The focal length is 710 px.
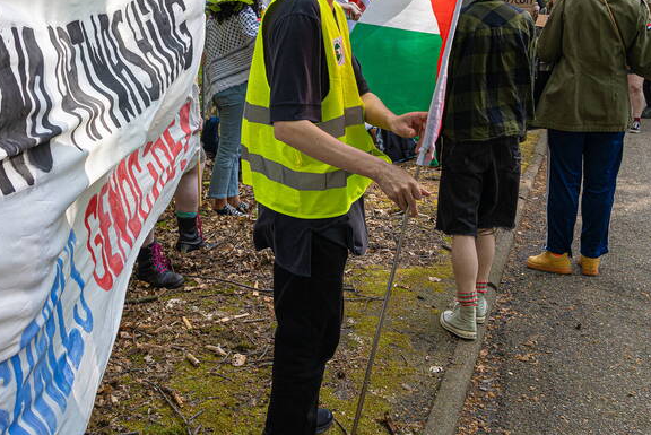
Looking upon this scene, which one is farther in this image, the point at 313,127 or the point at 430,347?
the point at 430,347

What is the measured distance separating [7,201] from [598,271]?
4835 millimetres

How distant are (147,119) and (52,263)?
45.8 inches

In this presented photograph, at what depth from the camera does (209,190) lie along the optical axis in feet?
19.4

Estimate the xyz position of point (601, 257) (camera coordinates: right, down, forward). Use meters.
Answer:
(2.22, 0.30, 5.93)

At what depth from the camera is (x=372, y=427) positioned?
333 cm

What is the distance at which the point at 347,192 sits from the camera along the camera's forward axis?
8.29 feet

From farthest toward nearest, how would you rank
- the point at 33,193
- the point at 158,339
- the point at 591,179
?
the point at 591,179, the point at 158,339, the point at 33,193

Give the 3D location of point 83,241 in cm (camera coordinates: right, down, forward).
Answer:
(-85, 8, 242)

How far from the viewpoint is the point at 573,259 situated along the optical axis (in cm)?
590

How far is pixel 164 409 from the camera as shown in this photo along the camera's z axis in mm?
3224

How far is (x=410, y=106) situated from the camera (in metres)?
2.81

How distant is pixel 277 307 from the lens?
2.67 m

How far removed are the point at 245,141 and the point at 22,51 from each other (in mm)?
874

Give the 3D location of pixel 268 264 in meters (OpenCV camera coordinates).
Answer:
(-0.41, 0.33, 4.99)

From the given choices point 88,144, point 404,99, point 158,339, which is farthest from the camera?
point 158,339

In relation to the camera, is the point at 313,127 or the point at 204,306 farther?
the point at 204,306

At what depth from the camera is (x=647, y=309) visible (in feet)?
16.5

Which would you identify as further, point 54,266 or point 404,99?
point 404,99

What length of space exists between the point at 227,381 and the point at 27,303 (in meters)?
1.72

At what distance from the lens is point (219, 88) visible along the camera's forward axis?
5.43 meters

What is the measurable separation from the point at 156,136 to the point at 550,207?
3.24 meters

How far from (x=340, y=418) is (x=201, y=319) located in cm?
116
